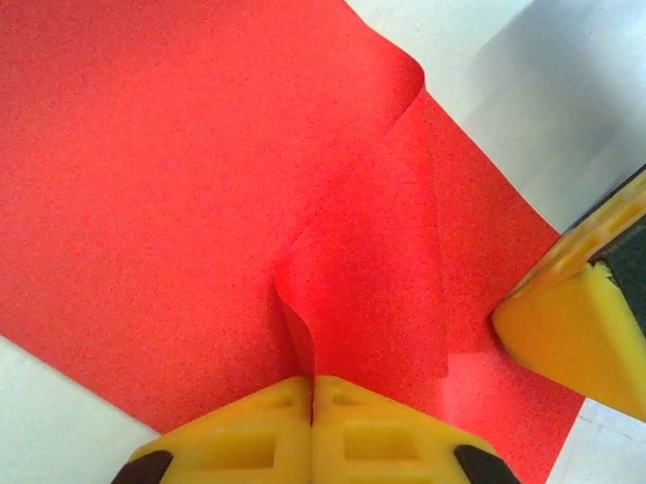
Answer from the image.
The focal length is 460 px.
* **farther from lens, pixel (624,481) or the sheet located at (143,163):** Pixel (624,481)
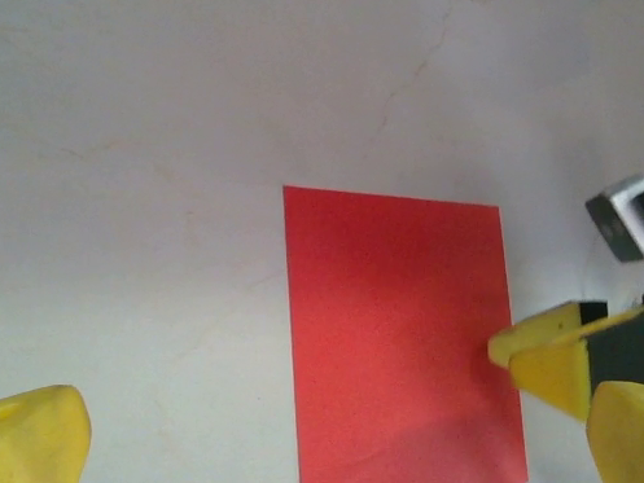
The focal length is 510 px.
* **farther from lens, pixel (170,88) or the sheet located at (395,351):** The sheet located at (395,351)
